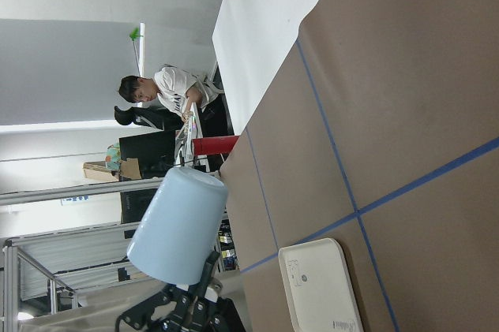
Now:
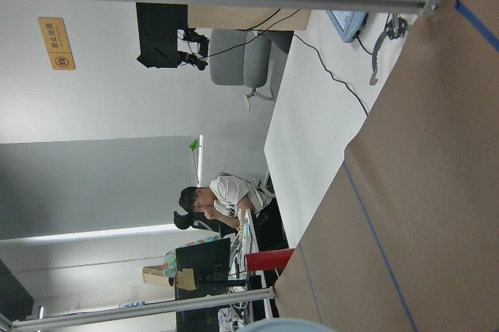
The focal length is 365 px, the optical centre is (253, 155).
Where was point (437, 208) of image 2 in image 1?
[382, 76]
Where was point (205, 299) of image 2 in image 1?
[152, 180]
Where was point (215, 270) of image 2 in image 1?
[160, 161]
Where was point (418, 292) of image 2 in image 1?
[355, 156]
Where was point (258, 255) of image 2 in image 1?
[205, 139]
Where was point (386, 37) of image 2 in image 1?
out of view
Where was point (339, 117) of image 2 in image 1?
out of view
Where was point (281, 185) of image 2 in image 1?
[229, 75]
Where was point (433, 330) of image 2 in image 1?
[363, 186]
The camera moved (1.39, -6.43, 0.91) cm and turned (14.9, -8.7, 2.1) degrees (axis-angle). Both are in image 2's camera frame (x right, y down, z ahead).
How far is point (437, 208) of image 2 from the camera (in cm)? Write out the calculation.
In image 1: (382, 76)
Lens distortion: small
With the camera's turn undone = (382, 76) rotated by (-14.9, 8.7, -2.1) degrees = (443, 164)
Parallax in y = 164 - 208 = -44 px
Pixels from centre = 164 - 155 = 9 px
Depth = (focal length · move down - pixels from centre · move ahead) / parallax = (365 · (-6.43) - 9 · 0.91) / (-44) = (-2346.95 - 8.19) / (-44) = -2355.14 / (-44) = 53.5 cm
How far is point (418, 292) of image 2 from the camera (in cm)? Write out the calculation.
In image 1: (355, 156)
Lens distortion: small
With the camera's turn undone = (355, 156) rotated by (-14.9, 8.7, -2.1) degrees = (425, 251)
Parallax in y = 251 - 292 = -41 px
Pixels from centre = 251 - 155 = 96 px
Depth = (focal length · move down - pixels from centre · move ahead) / parallax = (365 · (-6.43) - 96 · 0.91) / (-41) = (-2346.95 - 87.36) / (-41) = -2434.31 / (-41) = 59.4 cm
